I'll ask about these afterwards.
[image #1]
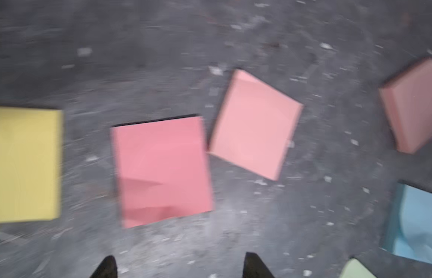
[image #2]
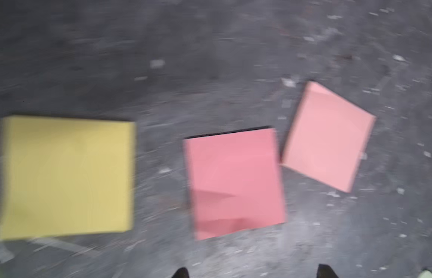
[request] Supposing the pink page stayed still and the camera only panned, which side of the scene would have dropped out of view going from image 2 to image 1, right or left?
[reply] left
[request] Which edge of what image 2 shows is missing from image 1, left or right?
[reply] left
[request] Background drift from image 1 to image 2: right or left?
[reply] right
